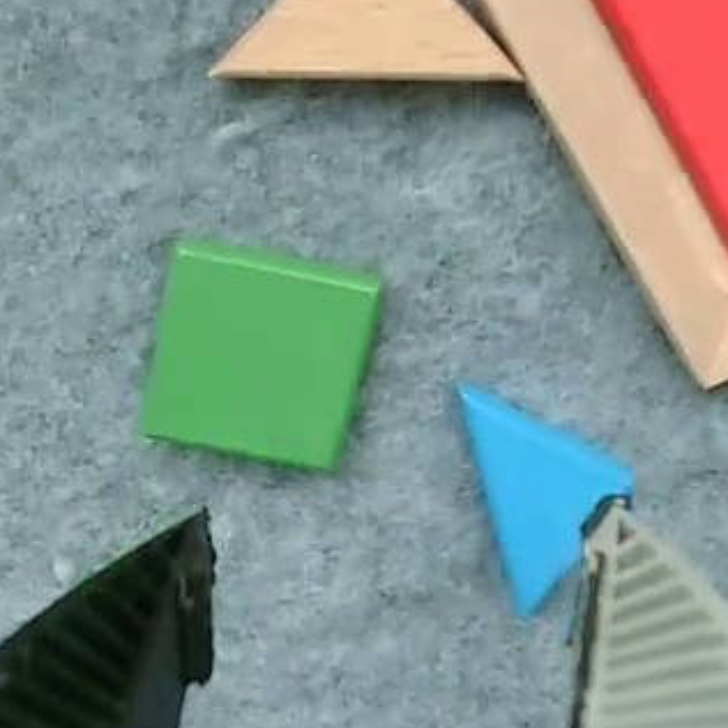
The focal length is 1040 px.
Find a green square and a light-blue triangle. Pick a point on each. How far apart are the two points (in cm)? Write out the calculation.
Green square: at (263, 335), depth ≈ 17.2 cm
Light-blue triangle: at (547, 480), depth ≈ 18.1 cm
Difference in the image plane ≈ 5.5 cm
Depth difference = 18.1 − 17.2 = 0.9 cm
Straight-line distance = √(difference in the image plane² + depth difference²) = √(5.5² + 0.9²) = 5.6 cm
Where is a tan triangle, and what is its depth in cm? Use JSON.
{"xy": [367, 12], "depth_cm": 15.5}
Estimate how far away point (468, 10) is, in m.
0.163
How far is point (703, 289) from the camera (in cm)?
16.8
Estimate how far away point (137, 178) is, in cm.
17.5
